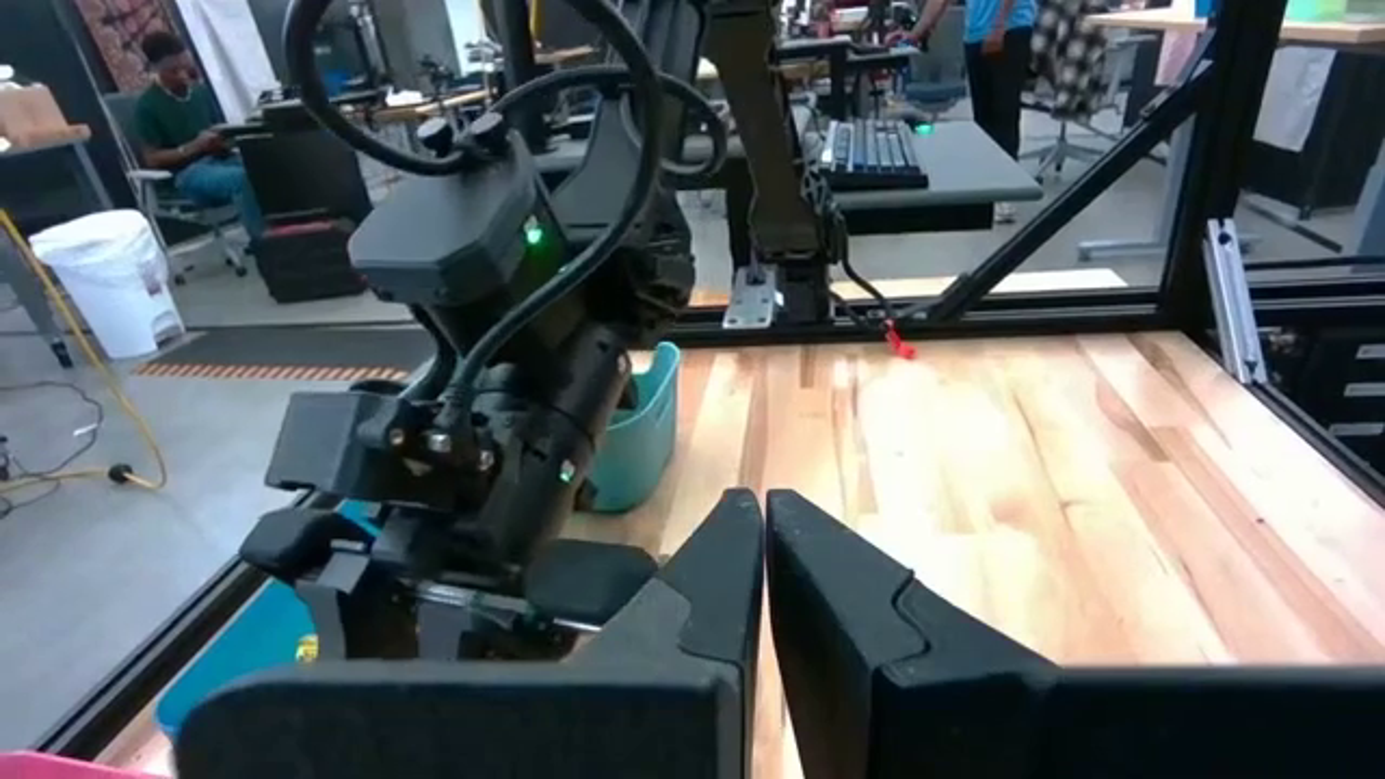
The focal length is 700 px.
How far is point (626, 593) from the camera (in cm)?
20.0
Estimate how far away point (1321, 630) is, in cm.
35.5
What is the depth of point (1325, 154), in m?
2.926
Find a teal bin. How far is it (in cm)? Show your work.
Location: (637, 444)
Edge pixels: (604, 512), (681, 359)
Span in the image = √((681 − 604)² + (512 − 359)²) = 171 px
Actual span ≈ 12.7 cm
Distance = focal length × actual span ÷ span in the image = 700 × 12.7 ÷ 171 = 52.0 cm
